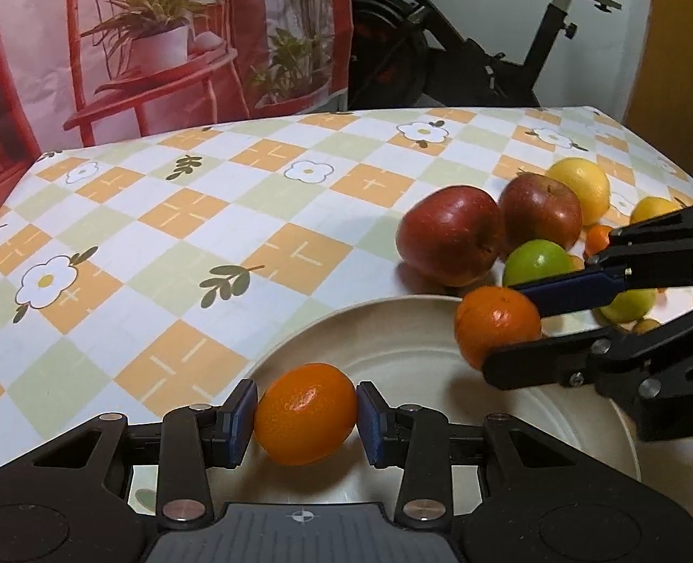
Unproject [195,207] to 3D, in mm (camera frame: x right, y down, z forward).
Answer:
(-121, -61, 311)

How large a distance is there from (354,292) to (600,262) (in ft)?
0.477

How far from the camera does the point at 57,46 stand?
0.472 meters

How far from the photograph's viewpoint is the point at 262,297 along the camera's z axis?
0.246m

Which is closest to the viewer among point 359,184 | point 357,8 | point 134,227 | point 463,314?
point 463,314

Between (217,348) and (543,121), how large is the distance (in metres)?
0.513

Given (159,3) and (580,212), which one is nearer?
(580,212)

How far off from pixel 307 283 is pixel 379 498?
0.139m

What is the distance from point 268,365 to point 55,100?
671 mm

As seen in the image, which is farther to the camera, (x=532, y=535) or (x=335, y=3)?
(x=335, y=3)

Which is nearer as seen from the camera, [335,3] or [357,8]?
[335,3]

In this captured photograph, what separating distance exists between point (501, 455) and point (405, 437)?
0.034 meters

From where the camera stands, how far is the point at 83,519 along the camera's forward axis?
46 mm

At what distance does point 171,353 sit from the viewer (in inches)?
8.37

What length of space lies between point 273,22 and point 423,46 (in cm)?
53.6

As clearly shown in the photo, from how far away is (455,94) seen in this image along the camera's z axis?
4.098 feet

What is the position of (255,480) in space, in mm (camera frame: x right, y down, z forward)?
(-37, 84, 156)

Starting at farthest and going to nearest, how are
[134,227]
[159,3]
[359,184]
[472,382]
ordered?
1. [159,3]
2. [359,184]
3. [134,227]
4. [472,382]

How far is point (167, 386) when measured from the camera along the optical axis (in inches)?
7.76

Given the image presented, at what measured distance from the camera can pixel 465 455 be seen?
0.331 ft

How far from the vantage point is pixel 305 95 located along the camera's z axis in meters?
1.134

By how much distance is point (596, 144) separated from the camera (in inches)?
18.00

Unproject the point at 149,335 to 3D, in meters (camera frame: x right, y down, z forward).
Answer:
(-0.115, 0.032, 0.220)
